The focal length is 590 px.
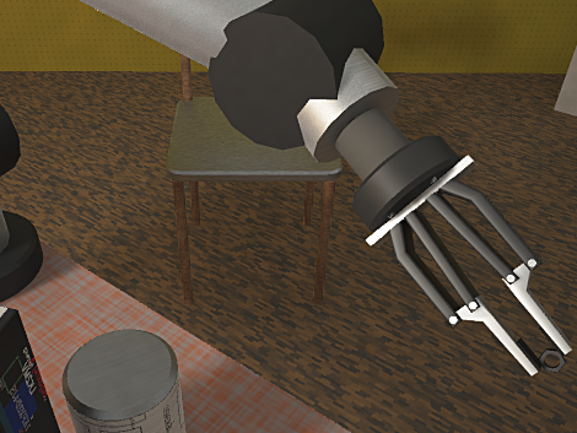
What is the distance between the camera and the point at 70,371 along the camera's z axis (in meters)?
0.370

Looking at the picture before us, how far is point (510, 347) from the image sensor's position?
0.364 meters

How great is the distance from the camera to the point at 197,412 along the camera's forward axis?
47.6 centimetres

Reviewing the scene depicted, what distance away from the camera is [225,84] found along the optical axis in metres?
0.424

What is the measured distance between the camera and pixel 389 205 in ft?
1.239

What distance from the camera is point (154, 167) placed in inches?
90.63
